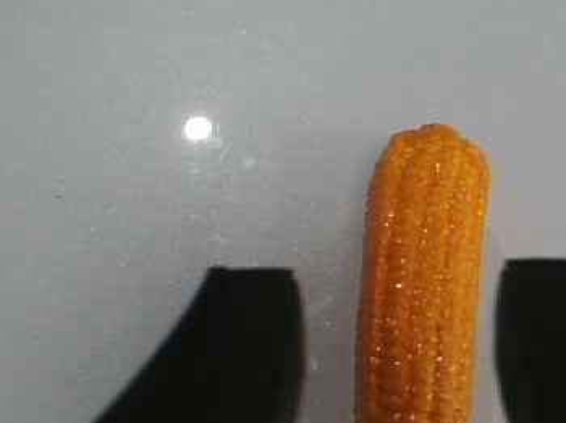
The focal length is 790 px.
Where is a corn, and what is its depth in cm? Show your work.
Location: (429, 184)
Edge pixels: (359, 313), (474, 322)
Size in pixels = sqrt((474 - 359)^2 + (322 - 313)^2) = 115 px
Real size ≈ 3.9 cm
Distance from the camera = focal length * real size / size in pixels = 790 * 3.9 / 115 = 26.8 cm
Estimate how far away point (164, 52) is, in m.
0.367
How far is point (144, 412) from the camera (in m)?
0.082
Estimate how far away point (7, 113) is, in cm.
34.4
